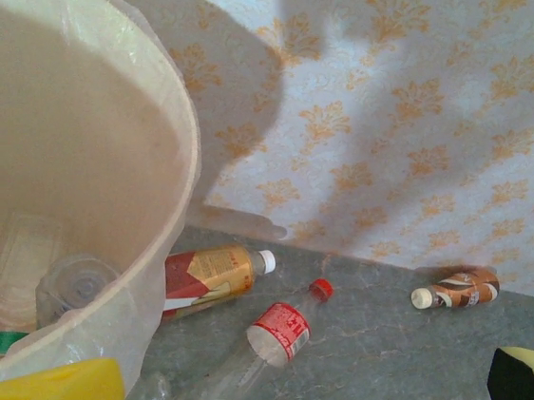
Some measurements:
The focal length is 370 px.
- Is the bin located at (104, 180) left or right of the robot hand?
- I'd say left.
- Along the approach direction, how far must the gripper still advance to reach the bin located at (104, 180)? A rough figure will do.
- About 23 cm.
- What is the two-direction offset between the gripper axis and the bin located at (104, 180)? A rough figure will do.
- It's 17 cm to the left and 3 cm down.
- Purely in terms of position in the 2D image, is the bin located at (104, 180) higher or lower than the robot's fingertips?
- The bin located at (104, 180) is higher in the 2D image.
